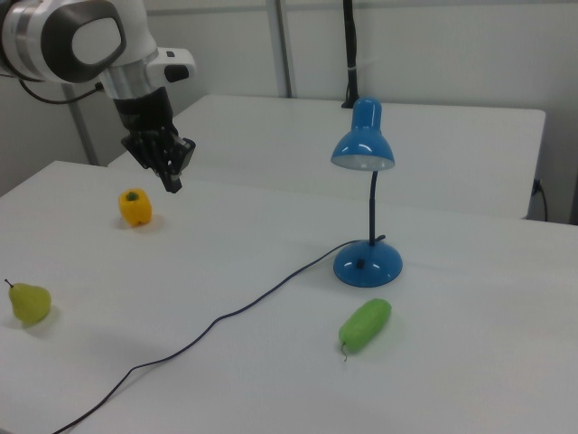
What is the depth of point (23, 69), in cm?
65.9
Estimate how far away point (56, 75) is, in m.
0.639
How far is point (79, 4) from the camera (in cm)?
63.6
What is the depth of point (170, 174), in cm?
85.4
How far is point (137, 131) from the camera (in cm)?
78.6
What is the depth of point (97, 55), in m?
0.650
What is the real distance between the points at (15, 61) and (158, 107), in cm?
18.9
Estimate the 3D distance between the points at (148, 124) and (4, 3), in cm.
22.4
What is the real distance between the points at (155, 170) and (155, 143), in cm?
6.5
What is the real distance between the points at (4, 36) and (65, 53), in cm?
8.5
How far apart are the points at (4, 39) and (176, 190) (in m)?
0.327
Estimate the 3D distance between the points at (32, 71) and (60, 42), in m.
0.064
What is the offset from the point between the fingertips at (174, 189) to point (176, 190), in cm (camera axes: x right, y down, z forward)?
0.6, 0.2, -1.3
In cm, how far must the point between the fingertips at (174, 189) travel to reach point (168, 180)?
3.0
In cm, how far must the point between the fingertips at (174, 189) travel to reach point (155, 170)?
4.8
